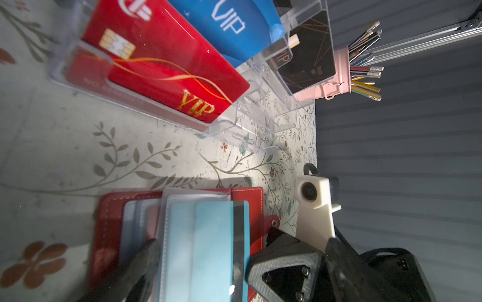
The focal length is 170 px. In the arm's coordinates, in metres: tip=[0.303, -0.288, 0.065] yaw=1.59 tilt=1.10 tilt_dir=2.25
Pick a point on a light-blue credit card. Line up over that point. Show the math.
Light-blue credit card: pixel (216, 248)
Where the gripper would land: (197, 237)
Gap right in the picture ≈ 0.015 m
Gap up in the picture ≈ -0.010 m
Picture right, in the arm's axes = (cos(yaw), sin(yaw)) = (cos(1.59), sin(1.59)) = (-0.019, 1.000)
Picture up, in the arm's axes = (-sin(yaw), cos(yaw)) = (-1.000, -0.019)
Move = gap right × picture right + gap up × picture up = 0.015 × (-0.019, 1.000) + (-0.010) × (-1.000, -0.019) = (0.010, 0.015) m
Goal = tip + move = (0.303, -0.288) + (0.010, 0.015) = (0.313, -0.273) m
Length of the move = √(0.010² + 0.015²) = 0.018 m
Lined up before the move (within 0.02 m)? 0.018 < 0.02, so yes
